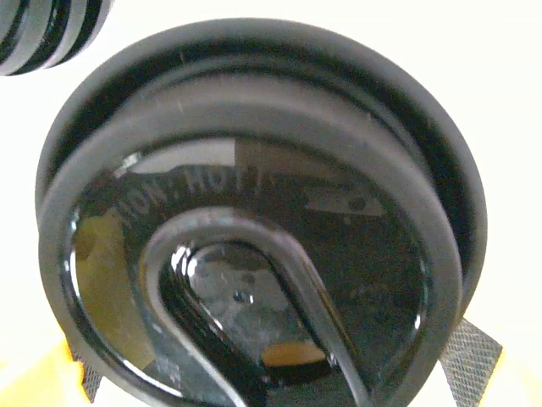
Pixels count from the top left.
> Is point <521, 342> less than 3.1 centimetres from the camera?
No.
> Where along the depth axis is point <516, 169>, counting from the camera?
Approximately 16.1 centimetres.
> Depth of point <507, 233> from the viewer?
Approximately 17.7 centimetres.
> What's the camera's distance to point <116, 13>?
Approximately 14.7 centimetres.
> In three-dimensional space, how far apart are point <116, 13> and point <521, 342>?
Approximately 18.4 centimetres.
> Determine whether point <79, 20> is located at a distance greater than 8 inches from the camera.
No.
